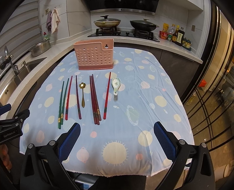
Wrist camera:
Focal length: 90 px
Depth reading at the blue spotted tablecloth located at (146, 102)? 12.2 inches.
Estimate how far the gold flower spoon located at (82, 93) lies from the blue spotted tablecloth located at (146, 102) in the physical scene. 9.3 inches.
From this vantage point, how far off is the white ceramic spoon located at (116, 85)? 14.1 inches.
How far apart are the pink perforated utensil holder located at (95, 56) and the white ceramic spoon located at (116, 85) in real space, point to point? 6.9 inches.
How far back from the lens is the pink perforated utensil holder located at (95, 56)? 14.9 inches.
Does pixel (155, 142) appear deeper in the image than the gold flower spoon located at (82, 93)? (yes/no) No.
